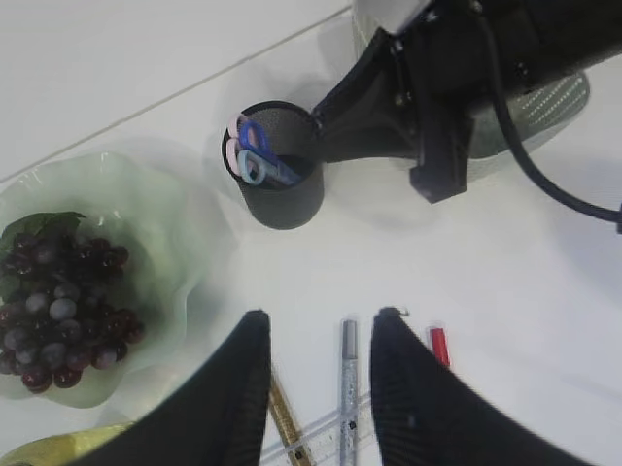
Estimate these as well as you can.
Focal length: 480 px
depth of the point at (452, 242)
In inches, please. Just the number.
18.4
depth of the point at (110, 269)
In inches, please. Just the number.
17.2
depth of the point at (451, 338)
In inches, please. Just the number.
17.1
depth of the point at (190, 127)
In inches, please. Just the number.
20.9
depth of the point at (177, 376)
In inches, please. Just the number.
17.2
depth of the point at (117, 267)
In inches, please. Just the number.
17.4
